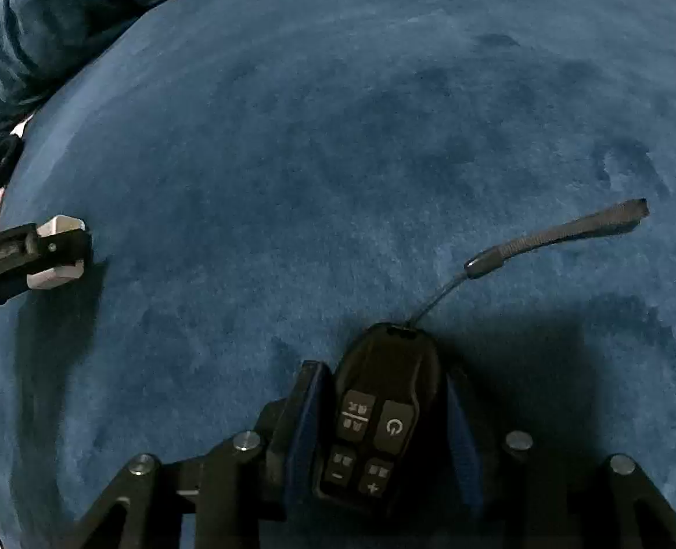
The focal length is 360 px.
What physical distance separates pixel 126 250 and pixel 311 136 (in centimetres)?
11.8

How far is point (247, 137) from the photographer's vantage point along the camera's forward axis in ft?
0.571

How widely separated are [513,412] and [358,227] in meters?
0.084

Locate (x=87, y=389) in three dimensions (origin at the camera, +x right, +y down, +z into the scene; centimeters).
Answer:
(-13.8, 5.9, 15.2)

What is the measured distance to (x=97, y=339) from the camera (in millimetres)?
160

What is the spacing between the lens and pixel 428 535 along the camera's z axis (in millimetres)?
86

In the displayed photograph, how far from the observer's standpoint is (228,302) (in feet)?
0.456

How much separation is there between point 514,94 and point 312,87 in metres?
0.103

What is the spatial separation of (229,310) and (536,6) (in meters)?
0.258

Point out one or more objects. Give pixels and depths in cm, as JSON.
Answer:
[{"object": "remote", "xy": [374, 423], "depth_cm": 9.6}]

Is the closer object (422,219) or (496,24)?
(422,219)

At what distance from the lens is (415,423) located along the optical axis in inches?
3.64

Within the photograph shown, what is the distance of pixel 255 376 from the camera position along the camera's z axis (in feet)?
0.406

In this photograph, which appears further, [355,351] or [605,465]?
[355,351]

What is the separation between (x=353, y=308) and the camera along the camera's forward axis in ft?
0.397

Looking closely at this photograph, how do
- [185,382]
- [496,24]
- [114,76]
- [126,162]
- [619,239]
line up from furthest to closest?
1. [114,76]
2. [126,162]
3. [496,24]
4. [185,382]
5. [619,239]

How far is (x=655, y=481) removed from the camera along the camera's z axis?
64 millimetres

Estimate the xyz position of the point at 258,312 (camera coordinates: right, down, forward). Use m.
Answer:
(-0.030, 0.014, 0.133)
